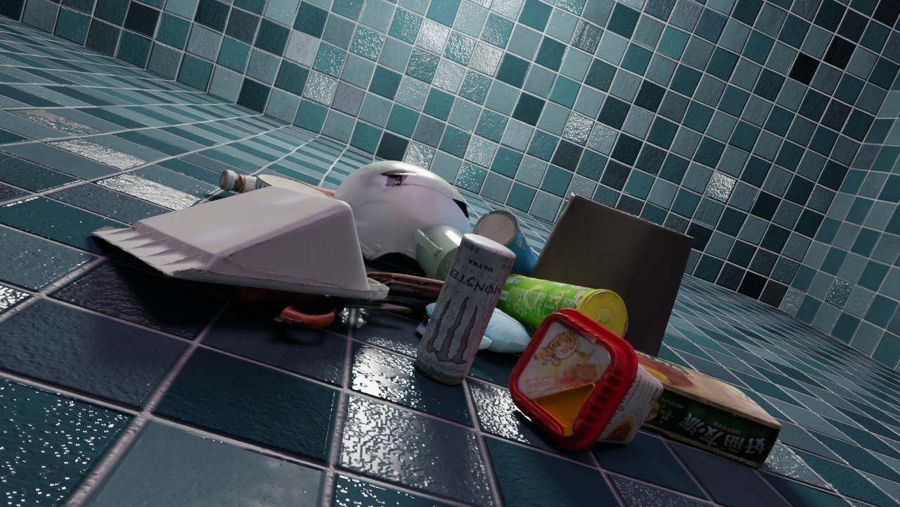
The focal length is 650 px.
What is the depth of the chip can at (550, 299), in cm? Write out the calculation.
Edges: (499, 297), (628, 319)
True span parallel to the image plane: about 16.7 cm
Span in pixels = sqrt((628 - 499)^2 + (319 - 297)^2) = 131 px
Depth = focal length * true span / span in pixels = 650 * 16.7 / 131 = 82.9 cm
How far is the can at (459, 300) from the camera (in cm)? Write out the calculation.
Edges: (492, 240), (436, 380)
True span parallel to the image plane: about 15.3 cm
Span in pixels = sqrt((492 - 436)^2 + (380 - 240)^2) = 151 px
Depth = focal length * true span / span in pixels = 650 * 15.3 / 151 = 65.9 cm
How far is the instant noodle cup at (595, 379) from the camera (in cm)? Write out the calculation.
Edges: (525, 349), (643, 422)
True span parallel to the image plane: about 14.1 cm
Span in pixels = sqrt((643 - 525)^2 + (422 - 349)^2) = 139 px
Depth = focal length * true span / span in pixels = 650 * 14.1 / 139 = 65.9 cm
